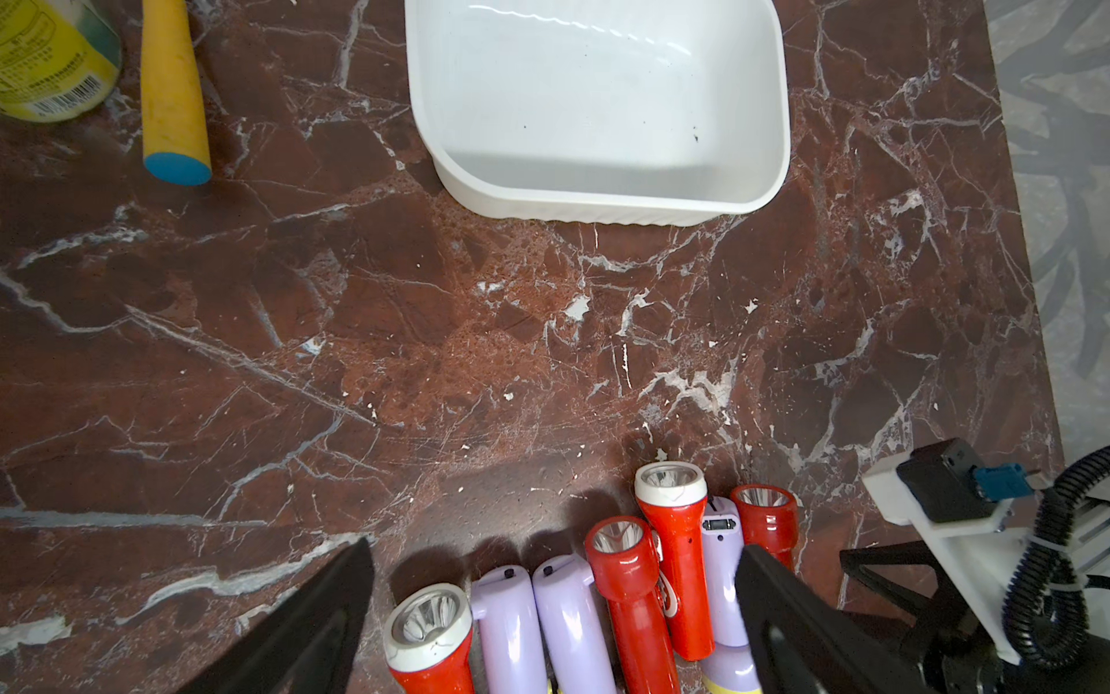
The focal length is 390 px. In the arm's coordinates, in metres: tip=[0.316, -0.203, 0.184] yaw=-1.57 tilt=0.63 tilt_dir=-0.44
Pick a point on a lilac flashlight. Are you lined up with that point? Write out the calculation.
Lilac flashlight: pixel (561, 579)
Going straight down, the gripper lands at: (475, 449)
Error right in the image ≈ 0.050 m
Error up in the image ≈ -0.073 m
Image right, in the arm's axes = (cos(yaw), sin(yaw)) = (cos(-1.57), sin(-1.57)) = (0.001, -1.000)
Image up, in the arm's axes = (-sin(yaw), cos(yaw)) = (1.000, 0.001)
Move = error right · image right + error up · image up = 0.050 · (0.001, -1.000) + (-0.073) · (1.000, 0.001) = (-0.073, -0.050) m
Goal = tip + move = (0.316, -0.203) + (-0.073, -0.050) = (0.243, -0.253) m
Length of the move = √((-0.073)² + (-0.050)²) = 0.088 m
Lined up (within 0.02 m)? 0.088 ≥ 0.02, so no
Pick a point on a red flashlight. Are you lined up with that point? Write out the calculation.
Red flashlight: pixel (672, 490)
Going straight down, the gripper lands at: (475, 449)
Error right in the image ≈ 0.121 m
Error up in the image ≈ -0.023 m
Image right, in the arm's axes = (cos(yaw), sin(yaw)) = (cos(-1.57), sin(-1.57)) = (0.001, -1.000)
Image up, in the arm's axes = (-sin(yaw), cos(yaw)) = (1.000, 0.001)
Move = error right · image right + error up · image up = 0.121 · (0.001, -1.000) + (-0.023) · (1.000, 0.001) = (-0.023, -0.121) m
Goal = tip + move = (0.316, -0.203) + (-0.023, -0.121) = (0.293, -0.324) m
Length of the move = √((-0.023)² + (-0.121)²) = 0.123 m
Lined up (within 0.02 m)? 0.123 ≥ 0.02, so no
